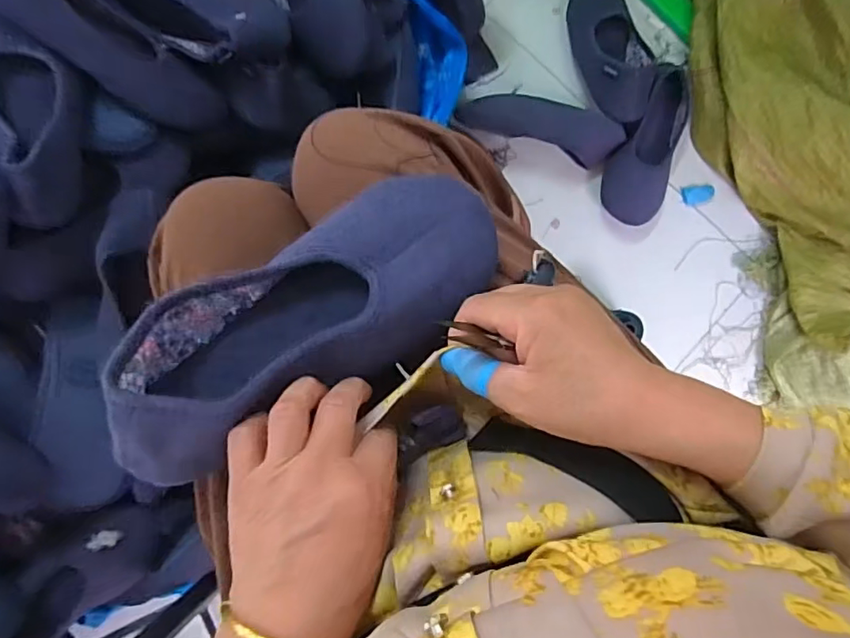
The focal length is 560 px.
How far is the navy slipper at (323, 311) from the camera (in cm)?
33.0
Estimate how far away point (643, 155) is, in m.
0.81
